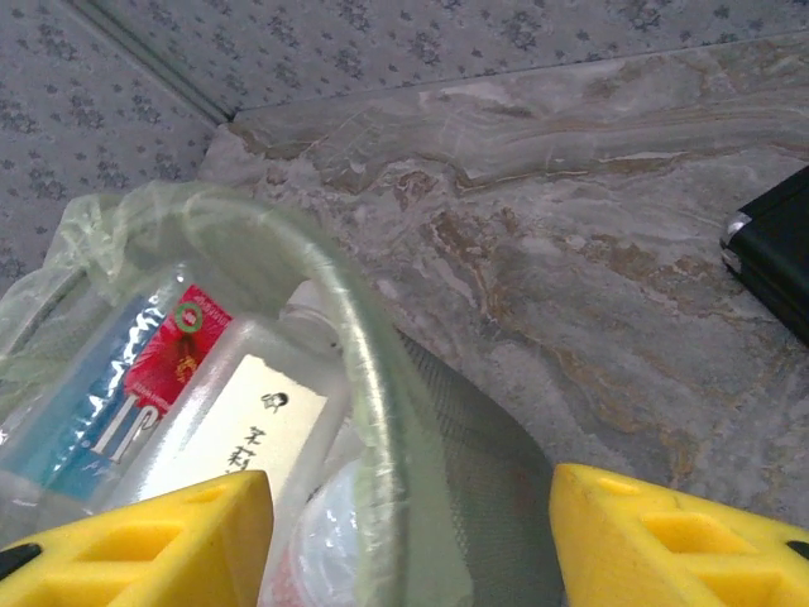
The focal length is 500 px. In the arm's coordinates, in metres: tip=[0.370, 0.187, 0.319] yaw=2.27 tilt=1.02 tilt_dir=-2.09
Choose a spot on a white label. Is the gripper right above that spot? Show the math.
White label: at (257, 426)
Where the gripper would land: (631, 538)
Error right in the picture ≈ -0.076 m
Error up in the picture ≈ 0.028 m
Picture right, in the arm's axes = (cos(yaw), sin(yaw)) = (cos(2.27), sin(2.27)) = (-0.644, 0.765)
Picture up, in the arm's axes = (-sin(yaw), cos(yaw)) = (-0.765, -0.644)
Move = error right * picture right + error up * picture up = -0.076 * (-0.644, 0.765) + 0.028 * (-0.765, -0.644) = (0.028, -0.076) m
Goal = tip + move = (0.370, 0.187) + (0.028, -0.076) = (0.398, 0.111) m
Distance to move = sqrt(0.028^2 + (-0.076)^2) = 0.081 m
Lined up (within 0.02 m)? 0.081 >= 0.02, so no
